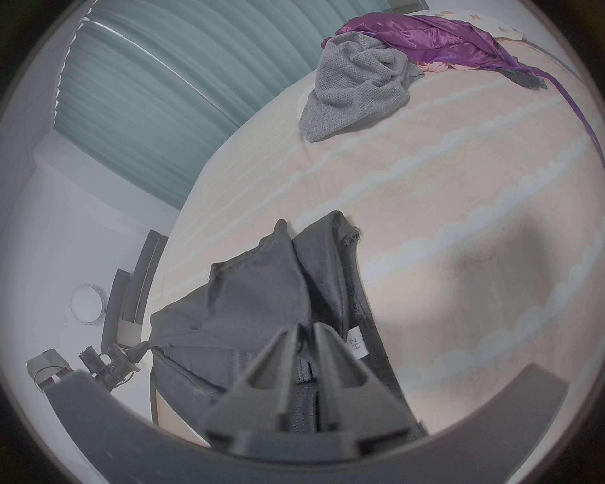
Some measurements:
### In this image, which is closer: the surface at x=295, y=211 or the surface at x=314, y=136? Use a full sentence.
Of the surface at x=314, y=136 and the surface at x=295, y=211, the one nearer the lens is the surface at x=295, y=211.

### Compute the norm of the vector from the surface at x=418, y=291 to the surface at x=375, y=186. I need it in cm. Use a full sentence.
In the real scene, the surface at x=418, y=291 and the surface at x=375, y=186 are separated by 9.7 cm, point to point.

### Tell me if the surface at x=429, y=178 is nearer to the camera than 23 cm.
Yes.

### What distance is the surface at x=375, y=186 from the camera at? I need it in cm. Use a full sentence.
The surface at x=375, y=186 lies at roughly 13.9 cm from the camera.

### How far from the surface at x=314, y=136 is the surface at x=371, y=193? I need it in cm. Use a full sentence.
The 3D distance between the surface at x=371, y=193 and the surface at x=314, y=136 comes to 15.3 cm.

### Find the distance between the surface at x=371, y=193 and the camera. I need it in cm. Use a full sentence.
The z-distance from the camera to the surface at x=371, y=193 is 13.9 cm.

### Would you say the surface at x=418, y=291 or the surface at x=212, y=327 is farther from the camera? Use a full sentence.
Depth comparison of the surface at x=418, y=291 and the surface at x=212, y=327: the farther is the surface at x=212, y=327.

